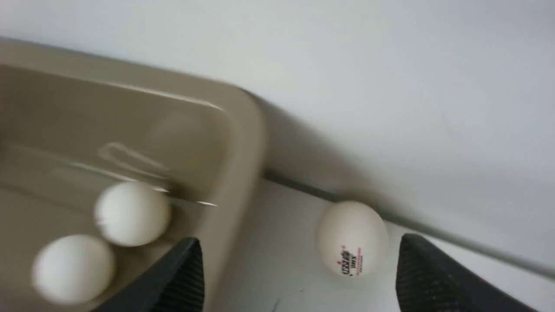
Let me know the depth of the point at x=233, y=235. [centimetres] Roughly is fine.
15 cm
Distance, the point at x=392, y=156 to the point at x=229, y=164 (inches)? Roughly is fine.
3 in
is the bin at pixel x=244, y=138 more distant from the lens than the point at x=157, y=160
no
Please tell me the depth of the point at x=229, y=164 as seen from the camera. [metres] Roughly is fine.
0.17 m
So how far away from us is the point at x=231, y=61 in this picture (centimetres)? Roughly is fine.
16 cm
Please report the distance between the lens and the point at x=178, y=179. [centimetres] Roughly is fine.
25 cm
